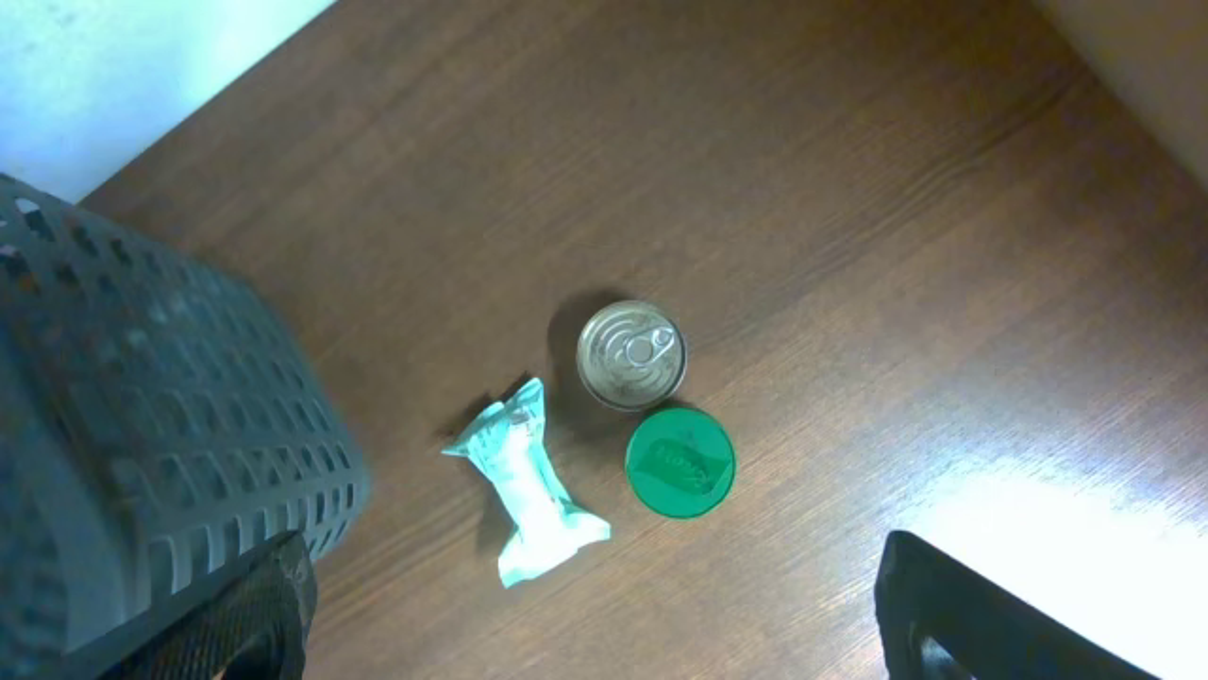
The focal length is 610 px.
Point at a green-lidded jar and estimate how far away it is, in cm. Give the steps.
Position in the image: (682, 461)
Edge pixels: (642, 424), (720, 501)
Size in the image = √((720 - 642)² + (501 - 424)²) = 110 px
Physical size ≈ 6.4 cm
Depth = focal length × physical size / size in the image = 610 × 6.4 / 110 = 35.5 cm
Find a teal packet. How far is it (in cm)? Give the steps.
Position in the image: (501, 444)
Edge pixels: (487, 409), (560, 563)
Size in the image = √((560 - 487)² + (563 - 409)²) = 170 px
Physical size ≈ 11.9 cm
Depth = focal length × physical size / size in the image = 610 × 11.9 / 170 = 42.7 cm
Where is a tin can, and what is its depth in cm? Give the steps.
Position in the image: (631, 340)
Edge pixels: (632, 301), (632, 410)
Size in the image = 410 - 301 = 109 px
Physical size ≈ 7.6 cm
Depth = focal length × physical size / size in the image = 610 × 7.6 / 109 = 42.5 cm
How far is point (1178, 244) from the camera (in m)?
0.419
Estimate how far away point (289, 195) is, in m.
0.498
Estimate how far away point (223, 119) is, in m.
0.511
